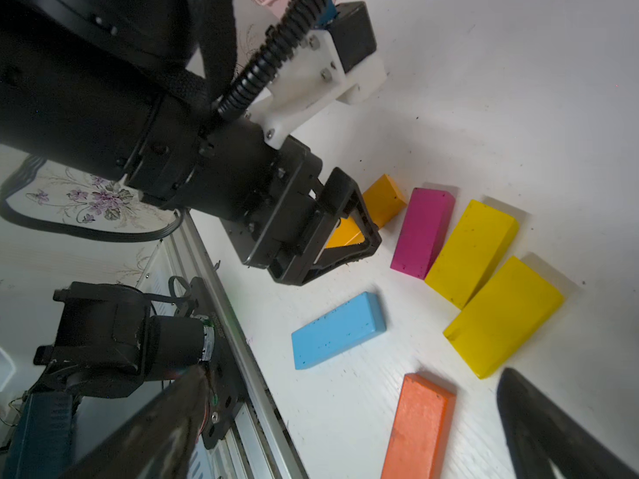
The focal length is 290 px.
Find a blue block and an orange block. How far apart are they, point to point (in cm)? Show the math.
Blue block: pixel (352, 324), depth ≈ 22.0 cm
Orange block: pixel (416, 451), depth ≈ 16.8 cm
Difference in the image plane ≈ 6.2 cm
Depth difference = 22.0 - 16.8 = 5.2 cm
Total distance = sqrt(difference in the image plane^2 + depth difference^2) = sqrt(6.2^2 + 5.2^2) = 8.1 cm
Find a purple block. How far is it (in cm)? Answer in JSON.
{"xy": [427, 210], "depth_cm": 20.9}
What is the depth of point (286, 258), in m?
0.162
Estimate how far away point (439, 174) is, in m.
0.225
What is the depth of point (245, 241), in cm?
15.9
